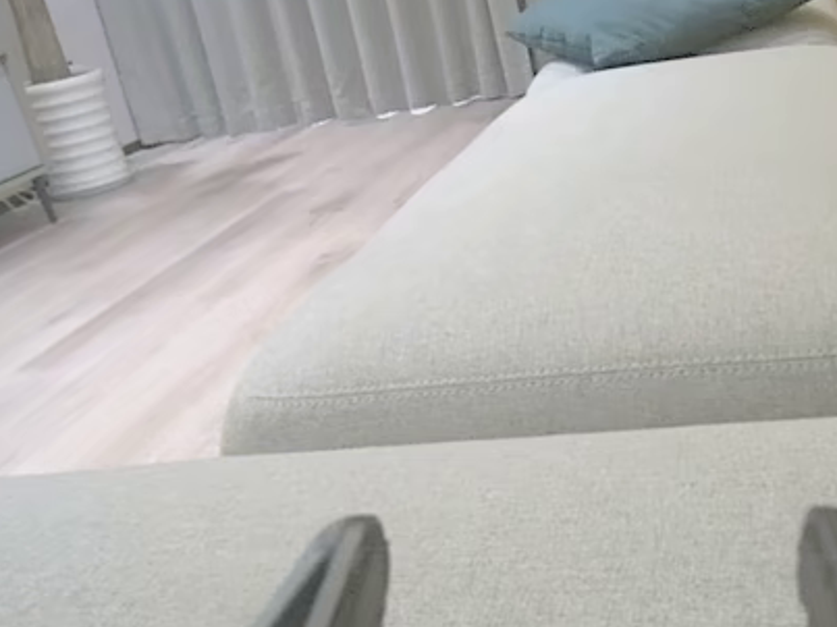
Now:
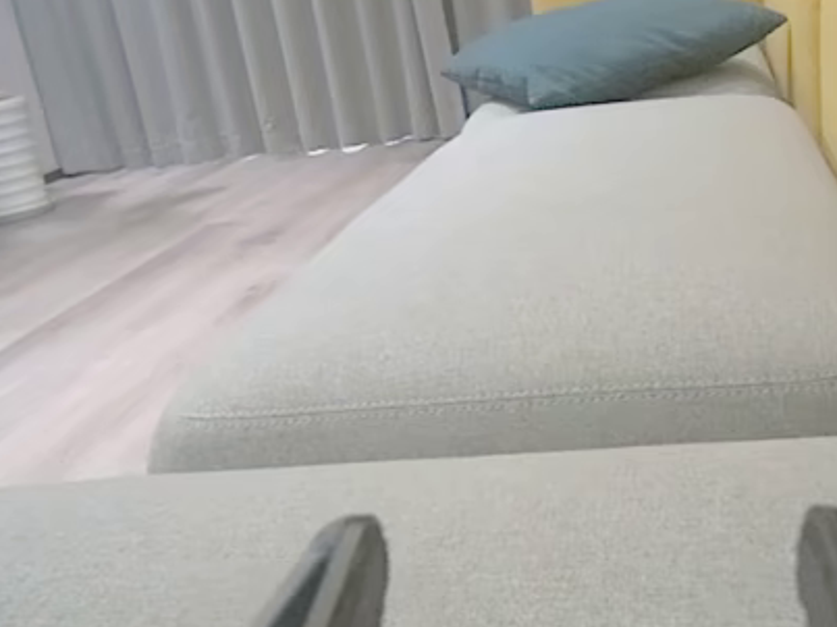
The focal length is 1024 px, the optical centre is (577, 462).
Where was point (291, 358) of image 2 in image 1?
[355, 336]
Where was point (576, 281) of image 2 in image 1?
[636, 252]
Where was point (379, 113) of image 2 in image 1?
[447, 73]
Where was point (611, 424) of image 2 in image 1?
[671, 399]
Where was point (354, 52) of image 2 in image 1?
[420, 13]
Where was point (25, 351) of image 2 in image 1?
[109, 324]
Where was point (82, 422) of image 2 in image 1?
[163, 393]
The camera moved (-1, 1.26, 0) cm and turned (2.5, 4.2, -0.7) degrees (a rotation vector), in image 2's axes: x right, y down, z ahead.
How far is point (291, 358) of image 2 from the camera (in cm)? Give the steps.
Match in image 1: (355, 336)
Lens distortion: small
Without the rotation = (355, 336) rotated by (-2.5, -4.2, 0.7) degrees = (278, 376)
Shift in y = 376 - 358 = 18 px
Pixels from centre = 376 - 462 = -86 px
Depth = (focal length · move down - pixels from centre · move ahead) / shift = (1024 · 1.26 - (-86) · 0) / 18 = (1290.24 - 0) / 18 = 1290.24 / 18 = 71.7 cm
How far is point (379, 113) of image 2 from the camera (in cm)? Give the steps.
Match in image 1: (447, 73)
Lens distortion: small
Without the rotation = (447, 73) rotated by (-2.5, -4.2, 0.7) degrees = (377, 117)
Shift in y = 117 - 113 = 4 px, too small to triangulate
Depth by eye ≈ 373.7 cm
